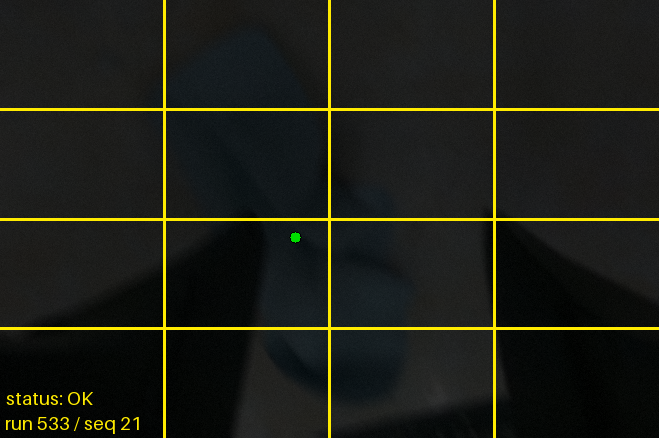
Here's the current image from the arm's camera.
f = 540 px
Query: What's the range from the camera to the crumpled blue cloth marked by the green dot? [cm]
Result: 18.7
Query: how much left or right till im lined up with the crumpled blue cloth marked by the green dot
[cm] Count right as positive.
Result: -2.7
